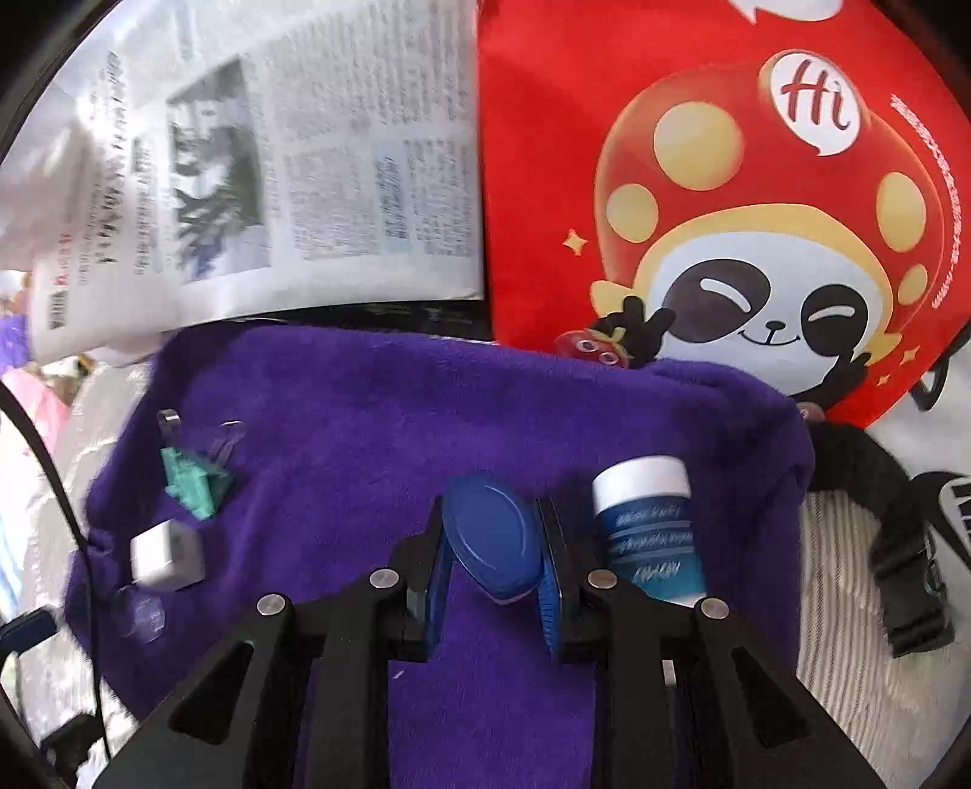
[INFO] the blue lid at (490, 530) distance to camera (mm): 97
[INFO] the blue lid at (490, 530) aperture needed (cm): 2.4
